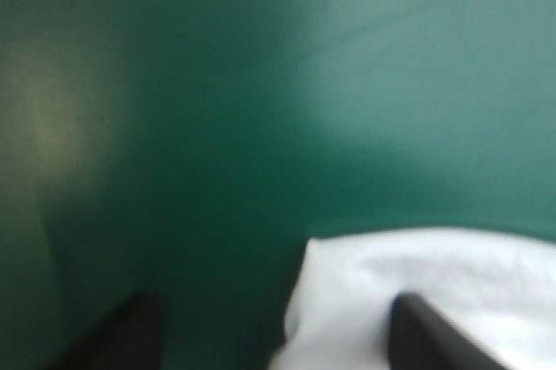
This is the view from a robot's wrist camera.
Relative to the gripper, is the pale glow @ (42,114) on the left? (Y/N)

Y

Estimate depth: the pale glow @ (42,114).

10.6 cm

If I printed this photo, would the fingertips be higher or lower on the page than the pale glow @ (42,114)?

lower

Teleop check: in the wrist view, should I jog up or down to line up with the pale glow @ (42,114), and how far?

5.4 cm up

